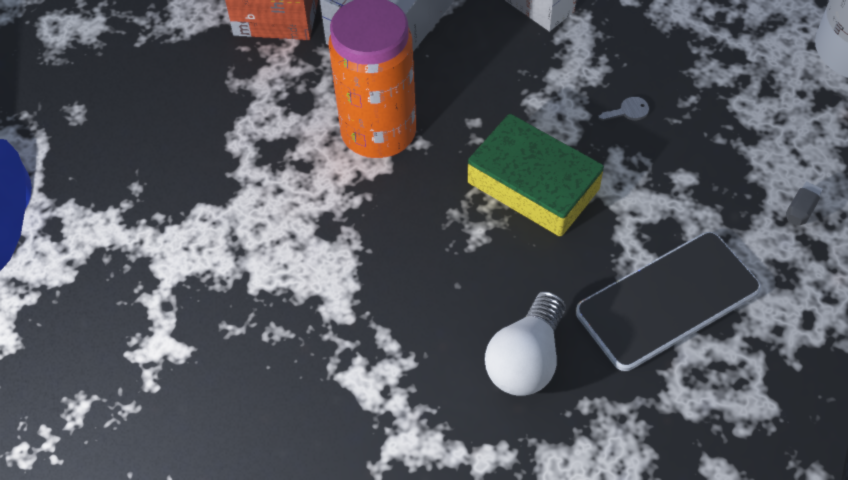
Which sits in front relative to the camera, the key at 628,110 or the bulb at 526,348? bulb
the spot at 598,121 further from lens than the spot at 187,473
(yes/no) Yes.
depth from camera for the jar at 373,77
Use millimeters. 935
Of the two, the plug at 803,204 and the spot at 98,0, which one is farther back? spot at 98,0
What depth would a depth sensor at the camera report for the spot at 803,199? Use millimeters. 980
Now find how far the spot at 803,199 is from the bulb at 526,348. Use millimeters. 296
